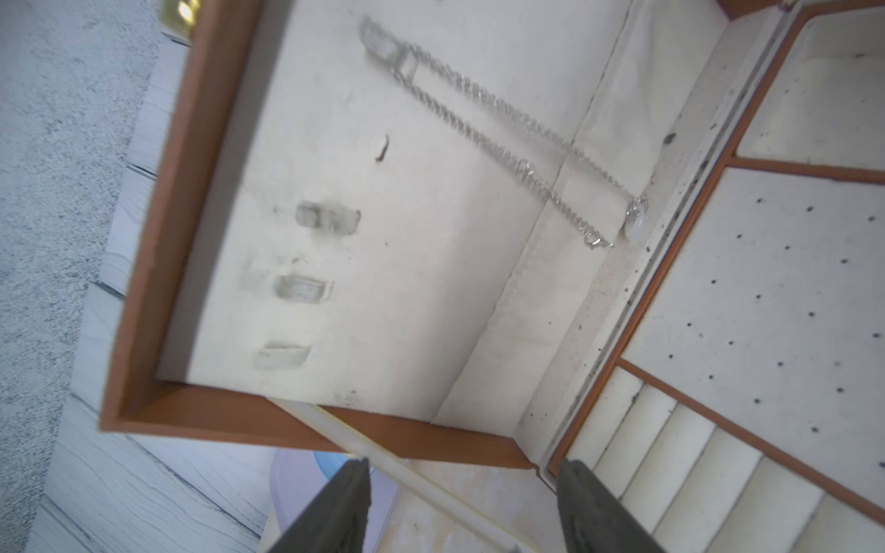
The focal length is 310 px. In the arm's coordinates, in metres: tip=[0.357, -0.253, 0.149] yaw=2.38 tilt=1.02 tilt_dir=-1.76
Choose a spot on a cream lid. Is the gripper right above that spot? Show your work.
Cream lid: at (421, 269)
Where the gripper would land: (555, 441)
Error right in the picture ≈ -0.015 m
Error up in the picture ≈ 0.065 m
Picture right, in the arm's axes = (cos(yaw), sin(yaw)) = (cos(2.38), sin(2.38)) = (-0.724, 0.690)
Picture up, in the arm's axes = (-sin(yaw), cos(yaw)) = (-0.690, -0.724)
Move = error right * picture right + error up * picture up = -0.015 * (-0.724, 0.690) + 0.065 * (-0.690, -0.724) = (-0.034, -0.057) m
Goal = tip + move = (0.357, -0.253) + (-0.034, -0.057) = (0.323, -0.310) m
Length of the move = sqrt((-0.034)^2 + (-0.057)^2) = 0.066 m
Lined up (within 0.02 m)? 0.066 >= 0.02, so no
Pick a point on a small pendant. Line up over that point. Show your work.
Small pendant: at (635, 215)
Where the gripper would land: (555, 441)
Error right in the picture ≈ 0.050 m
Error up in the picture ≈ 0.094 m
Picture right, in the arm's axes = (cos(yaw), sin(yaw)) = (cos(2.38), sin(2.38)) = (-0.724, 0.690)
Picture up, in the arm's axes = (-sin(yaw), cos(yaw)) = (-0.690, -0.724)
Move = error right * picture right + error up * picture up = 0.050 * (-0.724, 0.690) + 0.094 * (-0.690, -0.724) = (-0.101, -0.034) m
Goal = tip + move = (0.357, -0.253) + (-0.101, -0.034) = (0.256, -0.287) m
Length of the move = sqrt((-0.101)^2 + (-0.034)^2) = 0.107 m
Lined up to begin with (within 0.02 m)? 0.107 >= 0.02, so no
